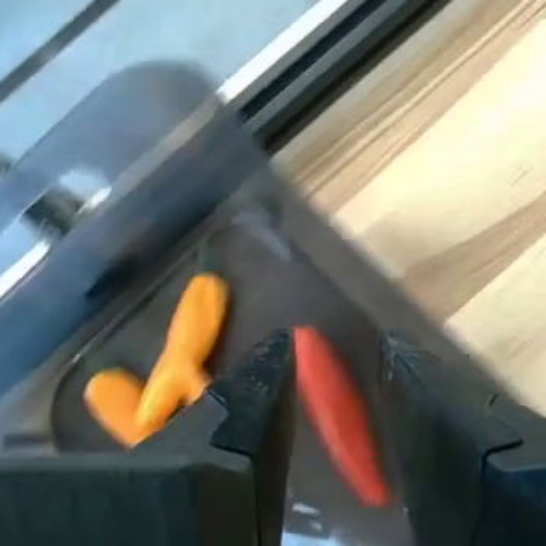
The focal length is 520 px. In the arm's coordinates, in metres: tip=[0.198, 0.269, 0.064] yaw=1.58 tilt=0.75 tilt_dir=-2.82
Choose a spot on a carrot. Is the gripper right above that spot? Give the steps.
Carrot: at (334, 403)
Going straight down, the gripper lands at: (385, 391)
Error right in the image ≈ -0.015 m
Error up in the image ≈ -0.004 m
Image right, in the arm's axes = (cos(yaw), sin(yaw)) = (cos(1.58), sin(1.58)) = (-0.009, 1.000)
Image up, in the arm's axes = (-sin(yaw), cos(yaw)) = (-1.000, -0.009)
Move = error right × image right + error up × image up = -0.015 × (-0.009, 1.000) + (-0.004) × (-1.000, -0.009) = (0.004, -0.015) m
Goal = tip + move = (0.198, 0.269) + (0.004, -0.015) = (0.202, 0.254) m
Length of the move = √(0.004² + (-0.015)²) = 0.016 m
Lined up (within 0.02 m)? 0.016 < 0.02, so yes
